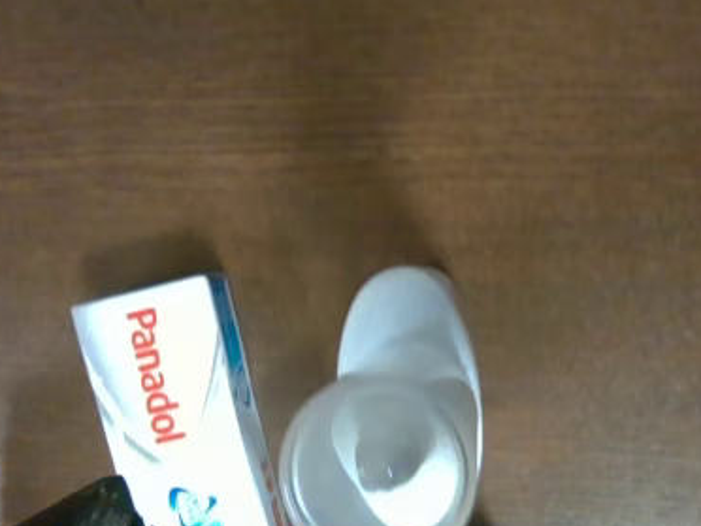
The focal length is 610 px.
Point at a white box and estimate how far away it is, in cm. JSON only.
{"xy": [163, 347], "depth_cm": 21.1}
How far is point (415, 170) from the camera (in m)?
0.23
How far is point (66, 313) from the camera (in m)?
0.24
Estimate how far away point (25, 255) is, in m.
0.24
